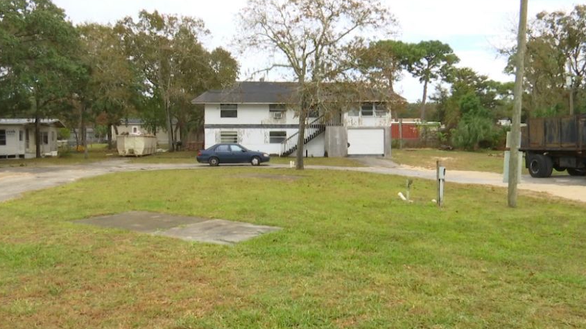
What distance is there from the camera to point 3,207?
996cm

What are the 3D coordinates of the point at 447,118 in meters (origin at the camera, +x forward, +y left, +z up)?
(55.11, -18.30, 5.43)

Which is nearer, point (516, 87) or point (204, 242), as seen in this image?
point (204, 242)

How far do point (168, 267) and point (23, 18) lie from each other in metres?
28.9

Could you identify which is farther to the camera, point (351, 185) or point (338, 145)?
point (338, 145)

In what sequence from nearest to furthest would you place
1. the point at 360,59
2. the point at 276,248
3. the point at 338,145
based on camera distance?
the point at 276,248 → the point at 360,59 → the point at 338,145

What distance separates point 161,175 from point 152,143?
23291 mm

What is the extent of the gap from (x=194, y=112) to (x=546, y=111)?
3410cm

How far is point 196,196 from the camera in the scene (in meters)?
11.7

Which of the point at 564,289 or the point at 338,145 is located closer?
the point at 564,289

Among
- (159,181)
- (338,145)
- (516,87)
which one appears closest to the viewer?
(516,87)

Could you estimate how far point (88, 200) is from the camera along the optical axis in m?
11.0

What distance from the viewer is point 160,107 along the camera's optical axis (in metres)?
44.6

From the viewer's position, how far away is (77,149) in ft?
168

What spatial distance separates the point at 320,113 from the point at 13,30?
2021 cm

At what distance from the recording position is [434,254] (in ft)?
19.4

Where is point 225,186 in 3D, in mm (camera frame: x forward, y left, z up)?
(14266, 2077, -683)

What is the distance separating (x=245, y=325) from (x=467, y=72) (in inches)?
2520

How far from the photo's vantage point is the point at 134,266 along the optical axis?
209 inches

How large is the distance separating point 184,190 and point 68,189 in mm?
3688

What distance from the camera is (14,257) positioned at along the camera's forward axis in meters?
5.64

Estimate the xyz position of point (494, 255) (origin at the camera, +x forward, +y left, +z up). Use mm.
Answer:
(5886, -2524, -1148)

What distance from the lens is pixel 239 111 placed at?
3773cm
